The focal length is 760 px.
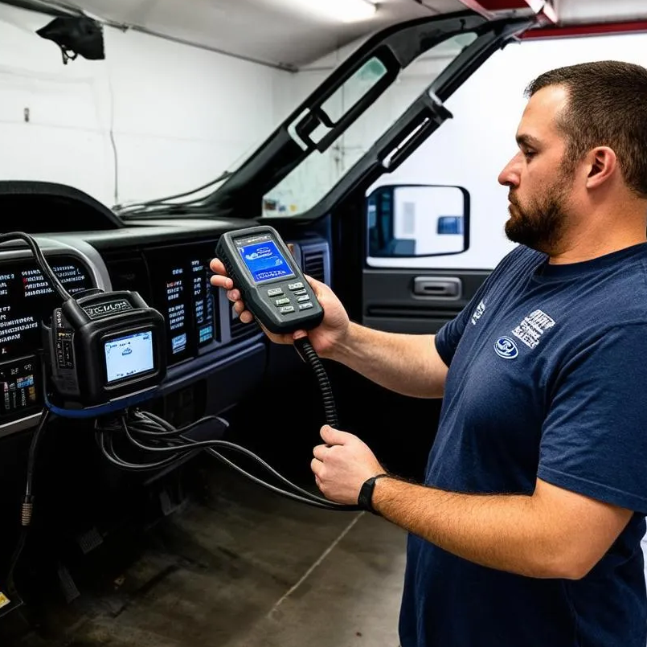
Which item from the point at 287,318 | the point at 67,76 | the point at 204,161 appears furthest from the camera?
the point at 204,161

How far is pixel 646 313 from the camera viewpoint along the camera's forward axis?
103 centimetres

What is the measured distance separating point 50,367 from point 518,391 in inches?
40.3

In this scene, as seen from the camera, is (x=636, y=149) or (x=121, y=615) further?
(x=121, y=615)

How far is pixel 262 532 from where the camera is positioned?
323cm

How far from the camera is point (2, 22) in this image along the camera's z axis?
3011 mm

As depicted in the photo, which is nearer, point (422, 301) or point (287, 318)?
point (287, 318)

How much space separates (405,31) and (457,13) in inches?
9.5

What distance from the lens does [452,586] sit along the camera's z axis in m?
1.25

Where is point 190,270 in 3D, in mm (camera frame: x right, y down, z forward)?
(-494, -197, 2841)

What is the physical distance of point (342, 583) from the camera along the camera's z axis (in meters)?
2.81

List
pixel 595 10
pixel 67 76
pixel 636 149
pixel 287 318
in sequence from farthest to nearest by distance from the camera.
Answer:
pixel 595 10 > pixel 67 76 > pixel 287 318 > pixel 636 149

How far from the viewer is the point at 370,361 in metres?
1.60

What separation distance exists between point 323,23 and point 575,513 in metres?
3.58

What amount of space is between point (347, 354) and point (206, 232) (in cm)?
150

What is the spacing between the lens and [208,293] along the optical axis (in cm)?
295

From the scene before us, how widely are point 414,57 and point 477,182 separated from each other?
3323 millimetres

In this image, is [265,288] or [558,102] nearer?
[558,102]

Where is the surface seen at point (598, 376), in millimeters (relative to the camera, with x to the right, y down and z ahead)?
(365, 71, 1009)

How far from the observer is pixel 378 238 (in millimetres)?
3794

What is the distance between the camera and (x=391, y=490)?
1133 mm

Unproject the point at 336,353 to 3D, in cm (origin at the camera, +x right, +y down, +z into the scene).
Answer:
(3, 6, 160)

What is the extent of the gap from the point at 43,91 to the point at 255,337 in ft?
4.52
